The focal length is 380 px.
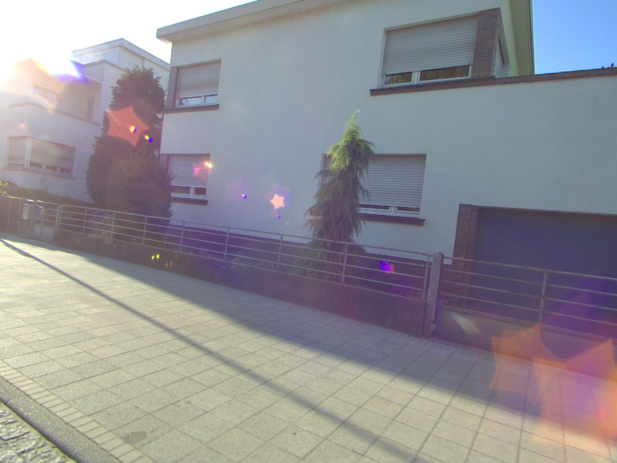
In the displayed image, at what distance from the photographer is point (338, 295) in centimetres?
645

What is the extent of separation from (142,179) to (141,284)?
4566mm

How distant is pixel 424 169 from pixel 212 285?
5.49 m

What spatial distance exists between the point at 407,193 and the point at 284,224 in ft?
11.8

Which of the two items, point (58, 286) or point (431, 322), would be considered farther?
point (58, 286)

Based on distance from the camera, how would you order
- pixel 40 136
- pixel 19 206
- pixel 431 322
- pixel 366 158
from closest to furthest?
pixel 431 322, pixel 366 158, pixel 19 206, pixel 40 136

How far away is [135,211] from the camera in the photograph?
10.9 meters

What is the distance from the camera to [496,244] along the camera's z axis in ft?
26.9

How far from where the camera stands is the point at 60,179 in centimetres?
2136

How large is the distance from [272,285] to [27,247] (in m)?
8.03

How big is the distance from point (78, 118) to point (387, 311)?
25.1 meters

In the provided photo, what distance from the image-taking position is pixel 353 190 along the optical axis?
804 cm

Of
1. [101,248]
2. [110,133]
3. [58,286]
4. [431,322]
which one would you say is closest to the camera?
[431,322]

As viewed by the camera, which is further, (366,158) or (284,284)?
(366,158)

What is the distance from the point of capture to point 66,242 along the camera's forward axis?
37.2ft

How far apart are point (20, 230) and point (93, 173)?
19.3ft

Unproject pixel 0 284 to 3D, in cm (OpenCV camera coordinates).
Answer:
(-505, 84, 631)

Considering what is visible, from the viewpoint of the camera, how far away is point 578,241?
24.4ft

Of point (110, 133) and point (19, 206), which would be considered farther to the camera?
point (110, 133)

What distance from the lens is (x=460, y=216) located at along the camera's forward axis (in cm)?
837

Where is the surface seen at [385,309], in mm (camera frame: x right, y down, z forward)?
(1220, 1198, 6010)

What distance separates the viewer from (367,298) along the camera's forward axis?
618cm

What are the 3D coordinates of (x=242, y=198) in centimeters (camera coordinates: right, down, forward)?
(-204, -98, 1184)
